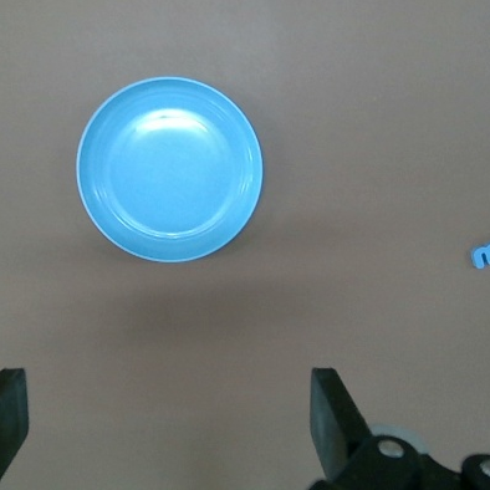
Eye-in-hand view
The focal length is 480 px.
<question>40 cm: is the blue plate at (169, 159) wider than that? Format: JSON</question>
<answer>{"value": false}</answer>
